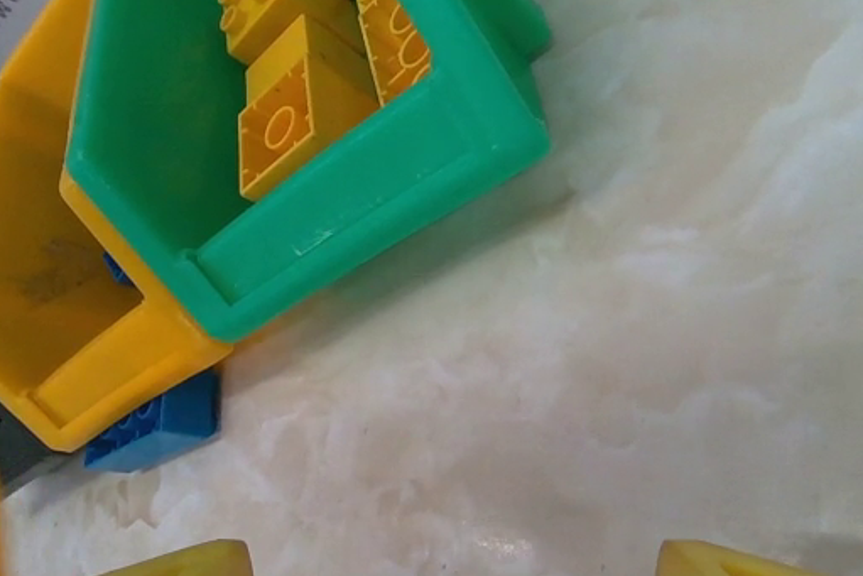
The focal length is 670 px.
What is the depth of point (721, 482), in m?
0.127
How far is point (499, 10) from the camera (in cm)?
16.8
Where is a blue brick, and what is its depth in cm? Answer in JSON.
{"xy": [168, 426], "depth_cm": 23.6}
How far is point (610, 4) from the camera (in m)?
0.177
